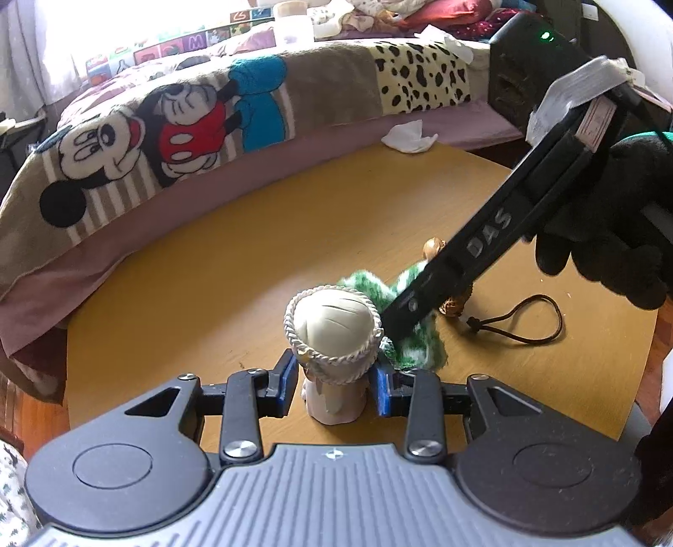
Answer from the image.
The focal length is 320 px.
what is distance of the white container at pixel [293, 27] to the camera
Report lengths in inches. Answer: 18.1 inches
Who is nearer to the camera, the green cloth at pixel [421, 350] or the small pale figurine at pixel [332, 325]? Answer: The small pale figurine
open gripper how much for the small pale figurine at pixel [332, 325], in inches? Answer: 1.3 inches
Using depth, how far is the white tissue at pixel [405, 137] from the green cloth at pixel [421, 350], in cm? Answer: 43.3 centimeters
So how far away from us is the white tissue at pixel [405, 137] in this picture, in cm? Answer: 48.1 centimeters
